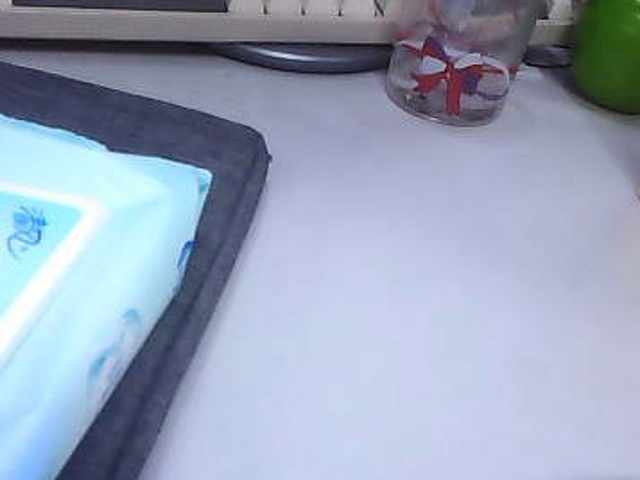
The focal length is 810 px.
**Guess how far point x=594, y=192 is from the lens.
a: 79 cm
b: 140 cm
c: 44 cm
d: 25 cm**
c

**Guess how far point x=628, y=196 is from the lens.
a: 29 cm
b: 44 cm**
b

**Guess how far point x=101, y=359 is from the lens.
a: 6 cm
b: 11 cm
c: 21 cm
d: 3 cm**
c

**Guess how far point x=576, y=154 is from the lens.
a: 47 cm
b: 96 cm
c: 195 cm**
a

**Guess how far point x=458, y=226 is from the lens.
a: 76 cm
b: 39 cm**
b

**Guess how far point x=81, y=273 is from the lens.
a: 32 cm
b: 11 cm
c: 22 cm
d: 16 cm**
c

